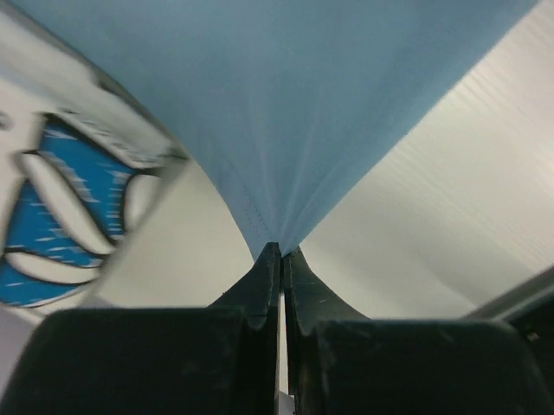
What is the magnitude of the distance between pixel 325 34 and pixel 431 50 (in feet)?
0.191

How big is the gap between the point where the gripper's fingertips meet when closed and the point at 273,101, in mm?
106

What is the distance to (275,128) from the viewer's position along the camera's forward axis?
0.714ft

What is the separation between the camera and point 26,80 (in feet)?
0.587

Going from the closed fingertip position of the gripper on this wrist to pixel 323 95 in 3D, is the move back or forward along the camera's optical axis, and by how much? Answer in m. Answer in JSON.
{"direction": "forward", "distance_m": 0.055}

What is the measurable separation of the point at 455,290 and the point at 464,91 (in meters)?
0.161

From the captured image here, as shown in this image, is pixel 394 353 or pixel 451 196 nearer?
pixel 394 353

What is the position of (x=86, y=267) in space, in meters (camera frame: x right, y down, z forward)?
(-0.146, 0.045, 0.251)

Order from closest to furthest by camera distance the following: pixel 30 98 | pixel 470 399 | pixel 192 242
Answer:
pixel 470 399
pixel 30 98
pixel 192 242

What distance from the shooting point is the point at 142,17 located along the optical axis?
7.67 inches

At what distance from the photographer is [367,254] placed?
0.264 m

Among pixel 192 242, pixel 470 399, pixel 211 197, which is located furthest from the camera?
pixel 192 242

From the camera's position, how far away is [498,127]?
197mm

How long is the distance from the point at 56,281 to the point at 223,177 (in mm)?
155

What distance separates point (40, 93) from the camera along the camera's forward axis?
0.581 ft

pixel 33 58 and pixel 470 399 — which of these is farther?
pixel 33 58

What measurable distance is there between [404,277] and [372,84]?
155 mm

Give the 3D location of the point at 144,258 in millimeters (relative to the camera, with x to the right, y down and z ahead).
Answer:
(-125, 46, 307)

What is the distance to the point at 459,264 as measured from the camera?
25.6 cm

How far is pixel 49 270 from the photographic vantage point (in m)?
0.251

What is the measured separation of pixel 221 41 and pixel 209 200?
0.113 m

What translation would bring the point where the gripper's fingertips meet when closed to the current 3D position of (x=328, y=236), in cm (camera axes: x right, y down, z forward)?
(3.5, 0.3, 11.1)

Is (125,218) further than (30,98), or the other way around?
(125,218)

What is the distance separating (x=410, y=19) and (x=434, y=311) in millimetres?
227

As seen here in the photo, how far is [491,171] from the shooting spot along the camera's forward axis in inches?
8.34

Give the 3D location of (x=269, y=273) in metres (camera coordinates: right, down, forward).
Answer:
(-0.004, 0.020, 0.104)

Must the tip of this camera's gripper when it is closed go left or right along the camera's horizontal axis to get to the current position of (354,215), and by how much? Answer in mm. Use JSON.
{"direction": "right", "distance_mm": 52}
